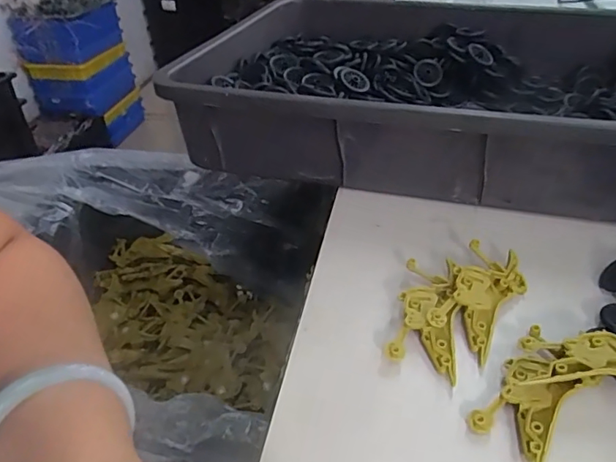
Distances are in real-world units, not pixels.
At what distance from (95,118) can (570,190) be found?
2.13m

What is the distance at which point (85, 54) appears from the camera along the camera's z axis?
2095mm

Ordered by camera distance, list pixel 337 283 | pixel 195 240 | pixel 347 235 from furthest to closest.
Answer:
pixel 195 240, pixel 347 235, pixel 337 283

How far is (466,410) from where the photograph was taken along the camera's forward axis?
0.30 meters

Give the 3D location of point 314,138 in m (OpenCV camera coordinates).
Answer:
(0.006, -0.083, 0.469)

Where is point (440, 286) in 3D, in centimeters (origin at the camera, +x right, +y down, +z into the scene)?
(9.6, 4.0, 37.3)

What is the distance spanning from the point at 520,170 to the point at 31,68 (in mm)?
2202

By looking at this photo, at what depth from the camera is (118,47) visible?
2.28m

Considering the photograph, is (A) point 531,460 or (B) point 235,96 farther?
(B) point 235,96

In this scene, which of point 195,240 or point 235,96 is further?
point 195,240

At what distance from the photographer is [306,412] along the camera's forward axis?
315mm

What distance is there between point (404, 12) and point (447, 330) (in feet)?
1.62

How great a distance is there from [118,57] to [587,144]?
90.21 inches

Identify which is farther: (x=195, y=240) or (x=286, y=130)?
(x=195, y=240)

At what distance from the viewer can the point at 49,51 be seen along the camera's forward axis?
2086 millimetres

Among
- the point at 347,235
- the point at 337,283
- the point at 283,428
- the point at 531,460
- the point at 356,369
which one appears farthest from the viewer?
the point at 347,235

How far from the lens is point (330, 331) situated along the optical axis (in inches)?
14.42

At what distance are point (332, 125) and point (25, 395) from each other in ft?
0.99

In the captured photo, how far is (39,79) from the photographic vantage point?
7.135 feet

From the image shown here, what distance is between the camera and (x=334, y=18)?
0.74 m

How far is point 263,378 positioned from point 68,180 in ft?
1.23

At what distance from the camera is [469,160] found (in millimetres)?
429

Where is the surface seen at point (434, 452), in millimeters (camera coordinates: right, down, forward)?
(71, 123, 287)
